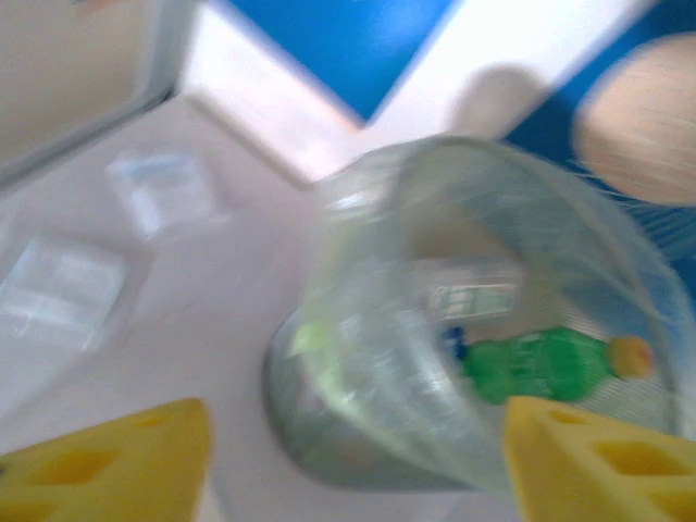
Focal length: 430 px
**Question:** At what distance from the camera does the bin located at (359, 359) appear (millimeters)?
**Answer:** Around 229 mm.

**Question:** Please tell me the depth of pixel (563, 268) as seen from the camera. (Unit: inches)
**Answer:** I'd estimate 15.5 in.

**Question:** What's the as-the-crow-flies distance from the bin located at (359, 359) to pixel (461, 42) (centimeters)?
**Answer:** It comes to 35.7 cm.

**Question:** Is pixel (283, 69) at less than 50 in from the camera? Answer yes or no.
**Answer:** Yes.

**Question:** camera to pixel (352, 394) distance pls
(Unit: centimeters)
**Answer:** Its depth is about 26.0 cm.

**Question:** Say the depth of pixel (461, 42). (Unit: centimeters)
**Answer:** Close to 43.1 cm.

